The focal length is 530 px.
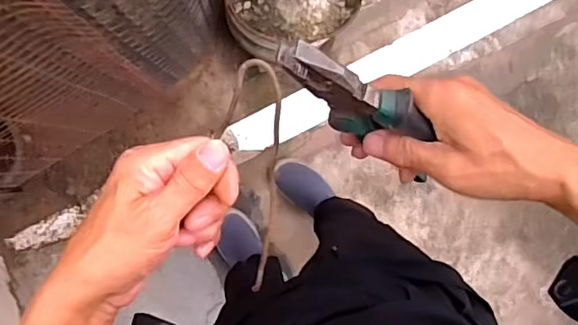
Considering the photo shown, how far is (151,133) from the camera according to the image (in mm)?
1332

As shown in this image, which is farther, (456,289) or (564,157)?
(456,289)

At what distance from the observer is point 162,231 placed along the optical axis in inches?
11.81

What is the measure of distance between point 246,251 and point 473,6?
888 mm

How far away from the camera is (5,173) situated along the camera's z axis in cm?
122.2

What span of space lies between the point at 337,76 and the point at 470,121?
0.086 m

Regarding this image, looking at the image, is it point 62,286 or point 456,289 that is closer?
point 62,286

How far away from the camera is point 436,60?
140.4cm

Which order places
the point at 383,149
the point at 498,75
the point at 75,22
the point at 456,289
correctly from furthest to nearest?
the point at 498,75
the point at 75,22
the point at 456,289
the point at 383,149

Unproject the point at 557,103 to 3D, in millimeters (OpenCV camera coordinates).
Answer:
(728, -161, 1426)

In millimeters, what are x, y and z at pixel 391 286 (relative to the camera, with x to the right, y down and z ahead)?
(93, 113, 489)

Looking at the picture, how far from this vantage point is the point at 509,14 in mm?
1414

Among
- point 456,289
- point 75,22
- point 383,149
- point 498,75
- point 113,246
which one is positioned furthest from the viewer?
point 498,75

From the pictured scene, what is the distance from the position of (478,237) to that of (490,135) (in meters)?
1.185

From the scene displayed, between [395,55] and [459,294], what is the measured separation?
99.9 centimetres

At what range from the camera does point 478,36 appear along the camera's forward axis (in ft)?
4.613

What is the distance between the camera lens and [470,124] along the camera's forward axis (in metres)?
0.315

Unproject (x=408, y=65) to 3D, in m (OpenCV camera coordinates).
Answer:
(0.324, -0.262, 1.417)

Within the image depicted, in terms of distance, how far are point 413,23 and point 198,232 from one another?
47.58 inches

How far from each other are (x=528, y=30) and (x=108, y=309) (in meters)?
1.417

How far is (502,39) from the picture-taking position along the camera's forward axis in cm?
141.5

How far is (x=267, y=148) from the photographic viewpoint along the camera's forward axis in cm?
135.9
